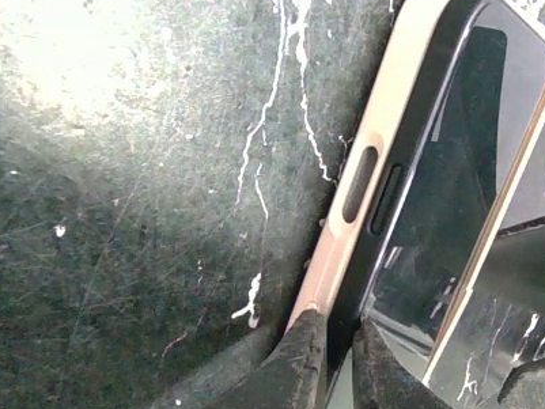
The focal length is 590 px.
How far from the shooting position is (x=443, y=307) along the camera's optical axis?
176 mm

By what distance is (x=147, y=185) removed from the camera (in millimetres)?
113

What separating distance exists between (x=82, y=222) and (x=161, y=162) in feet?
0.06

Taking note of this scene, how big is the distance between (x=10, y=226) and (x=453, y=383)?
222mm

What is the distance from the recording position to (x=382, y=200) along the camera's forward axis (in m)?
0.14

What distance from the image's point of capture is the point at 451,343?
0.24 meters

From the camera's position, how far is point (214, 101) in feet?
0.38

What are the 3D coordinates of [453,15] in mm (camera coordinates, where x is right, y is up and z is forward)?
(40, 42, 129)

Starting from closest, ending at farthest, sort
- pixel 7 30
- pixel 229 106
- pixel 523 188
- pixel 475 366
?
1. pixel 7 30
2. pixel 229 106
3. pixel 523 188
4. pixel 475 366

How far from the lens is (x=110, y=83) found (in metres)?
0.10

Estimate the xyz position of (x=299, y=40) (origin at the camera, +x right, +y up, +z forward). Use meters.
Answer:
(0.006, 0.033, 0.122)

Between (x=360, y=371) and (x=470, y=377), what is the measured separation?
0.20 metres

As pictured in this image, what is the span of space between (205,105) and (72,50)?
0.03 m

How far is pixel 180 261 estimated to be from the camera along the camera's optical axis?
12.5 cm

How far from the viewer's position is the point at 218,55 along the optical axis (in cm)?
11.2

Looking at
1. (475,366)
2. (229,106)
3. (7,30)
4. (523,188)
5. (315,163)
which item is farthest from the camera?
(475,366)

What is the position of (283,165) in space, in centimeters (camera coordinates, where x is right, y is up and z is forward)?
(0.3, 0.9, 13.3)

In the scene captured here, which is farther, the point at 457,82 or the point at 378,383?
the point at 457,82

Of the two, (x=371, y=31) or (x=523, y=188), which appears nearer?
(x=371, y=31)

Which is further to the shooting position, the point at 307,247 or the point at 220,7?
the point at 307,247

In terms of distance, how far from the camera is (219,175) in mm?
123

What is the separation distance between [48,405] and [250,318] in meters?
0.05

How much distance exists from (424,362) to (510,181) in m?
0.06
